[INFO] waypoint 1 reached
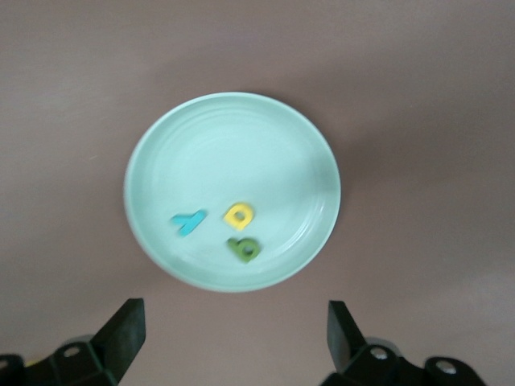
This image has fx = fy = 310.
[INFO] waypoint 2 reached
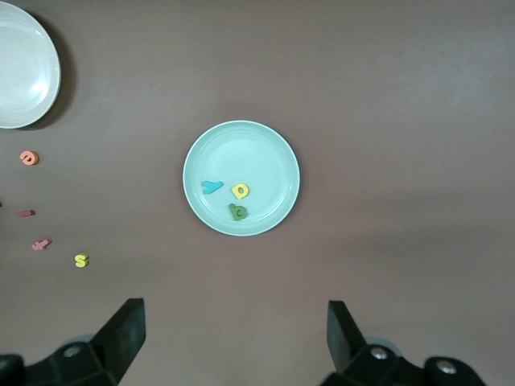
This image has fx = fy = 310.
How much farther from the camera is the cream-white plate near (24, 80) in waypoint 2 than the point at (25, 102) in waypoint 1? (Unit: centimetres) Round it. 26
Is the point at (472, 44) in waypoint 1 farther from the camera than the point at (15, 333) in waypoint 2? no
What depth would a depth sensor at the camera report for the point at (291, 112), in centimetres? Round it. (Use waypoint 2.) 53
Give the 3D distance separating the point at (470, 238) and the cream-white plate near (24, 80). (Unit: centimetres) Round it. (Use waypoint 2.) 83
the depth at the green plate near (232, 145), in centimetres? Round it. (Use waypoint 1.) 29
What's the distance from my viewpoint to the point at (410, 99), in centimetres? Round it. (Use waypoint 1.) 29
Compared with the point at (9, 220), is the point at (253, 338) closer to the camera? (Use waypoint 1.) no
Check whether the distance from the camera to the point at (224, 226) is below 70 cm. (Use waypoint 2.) yes
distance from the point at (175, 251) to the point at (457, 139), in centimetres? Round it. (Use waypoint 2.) 54
